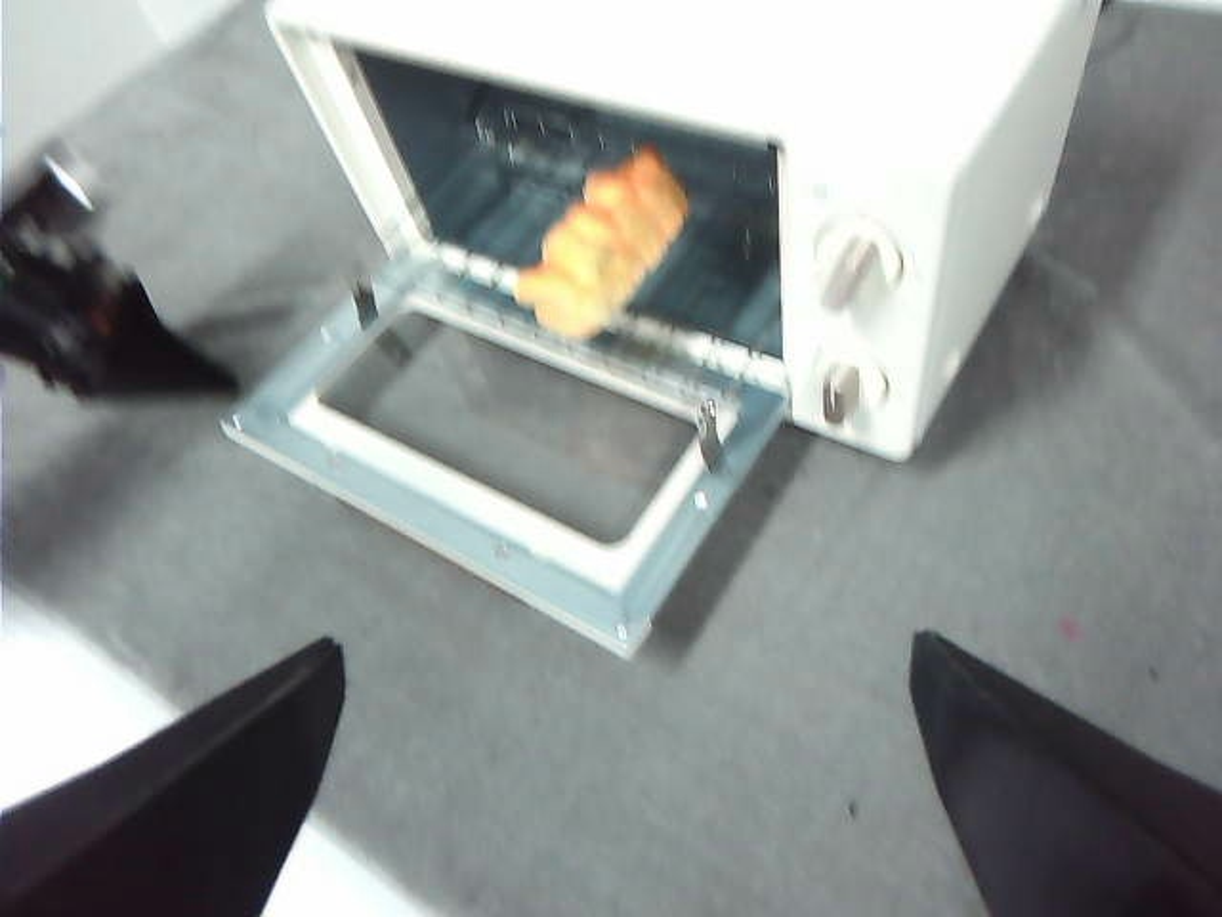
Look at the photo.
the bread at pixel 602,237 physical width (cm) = 5.1
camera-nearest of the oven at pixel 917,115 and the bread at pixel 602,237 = oven
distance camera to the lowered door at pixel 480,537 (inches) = 17.7
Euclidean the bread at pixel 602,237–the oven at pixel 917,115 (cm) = 16.3
